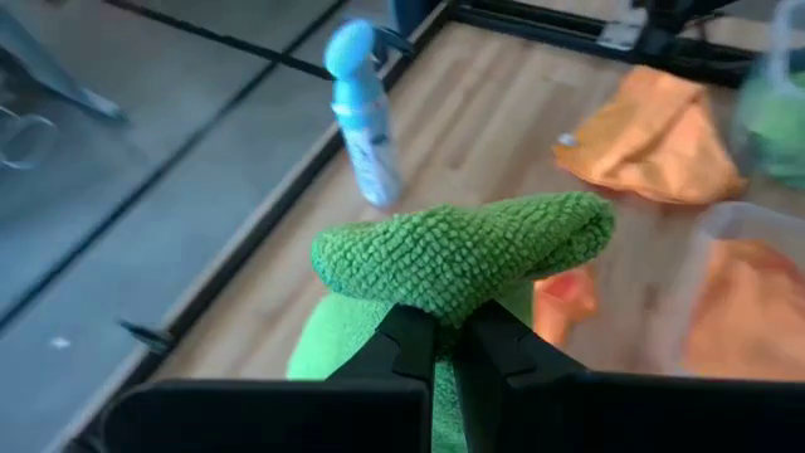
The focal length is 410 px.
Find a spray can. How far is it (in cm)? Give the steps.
Position in the image: (359, 95)
Edges: (337, 119), (387, 110)
Span in pixels = √((387 - 337)² + (119 - 110)²) = 51 px
Real span ≈ 5.8 cm
Depth = focal length × real span / span in pixels = 410 × 5.8 / 51 = 46.6 cm
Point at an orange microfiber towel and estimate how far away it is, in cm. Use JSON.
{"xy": [647, 150], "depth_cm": 57.1}
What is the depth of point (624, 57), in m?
0.684
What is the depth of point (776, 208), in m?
0.520
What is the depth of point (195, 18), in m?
2.497
